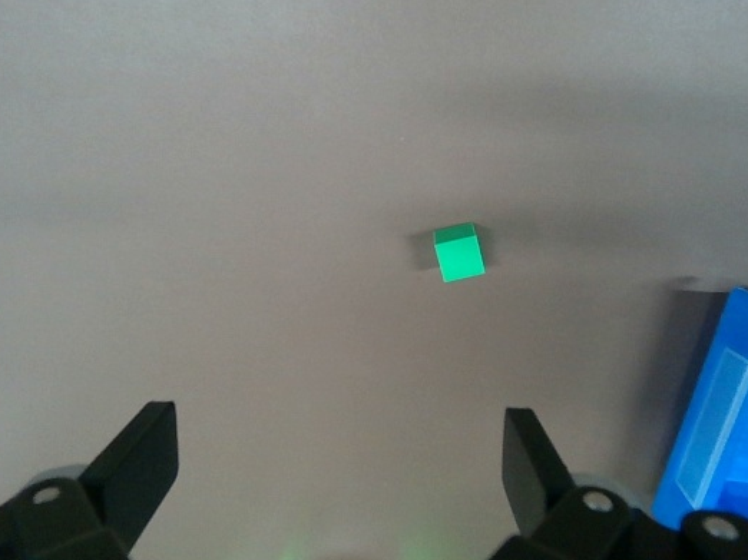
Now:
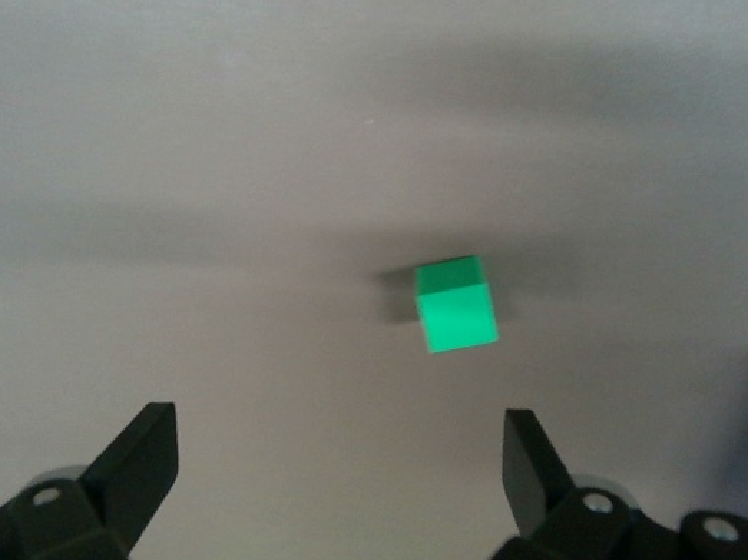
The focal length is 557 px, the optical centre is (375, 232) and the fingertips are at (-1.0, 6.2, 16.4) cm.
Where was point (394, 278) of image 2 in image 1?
[418, 238]
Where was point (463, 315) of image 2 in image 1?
[462, 257]
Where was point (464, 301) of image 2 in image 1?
[465, 247]
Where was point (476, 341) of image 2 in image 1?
[469, 274]
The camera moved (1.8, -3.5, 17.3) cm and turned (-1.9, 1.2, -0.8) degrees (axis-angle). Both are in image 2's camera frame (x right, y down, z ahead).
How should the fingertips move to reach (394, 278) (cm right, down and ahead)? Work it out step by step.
In image 1: (418, 238)
Lens distortion: small
Corrected for the turn = (418, 238) rotated by (1.9, -1.2, 0.8) degrees = (406, 220)
Shift in y = 220 - 278 = -58 px
Pixels from centre = 220 - 232 = -12 px
Depth = (focal length × move down - pixels from centre × move ahead) / shift = (557 × (-3.5) - (-12) × 17.3) / (-58) = (-1949.5 - (-207.6)) / (-58) = -1741.9 / (-58) = 30.0 cm
Right of the camera = (x - centre x) × depth / focal length = (394 - 375) × 30.0 / 557 = 1.0 cm
Down from the camera = (y - centre y) × depth / focal length = (278 - 232) × 30.0 / 557 = 2.5 cm
Offset = (right, down, depth) - fingertips = (1.0, 2.5, 30.0) - (-1.0, 6.2, 16.4) = (2.0, -3.7, 13.6) cm
Would the fingertips close on that exact spot? no
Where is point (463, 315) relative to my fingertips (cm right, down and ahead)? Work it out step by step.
In image 1: (462, 257)
Lens distortion: small
Corrected for the turn = (462, 257) rotated by (1.9, -1.2, 0.8) degrees = (450, 240)
Shift in y = 240 - 315 = -75 px
Pixels from centre = 240 - 232 = 8 px
Depth = (focal length × move down - pixels from centre × move ahead) / shift = (557 × (-3.5) - 8 × 17.3) / (-75) = (-1949.5 - 138.4) / (-75) = -2087.9 / (-75) = 27.8 cm
Right of the camera = (x - centre x) × depth / focal length = (463 - 375) × 27.8 / 557 = 4.4 cm
Down from the camera = (y - centre y) × depth / focal length = (315 - 232) × 27.8 / 557 = 4.1 cm
Offset = (right, down, depth) - fingertips = (4.4, 4.1, 27.8) - (-1.0, 6.2, 16.4) = (5.4, -2.1, 11.4) cm
Would the fingertips close on that exact spot? no
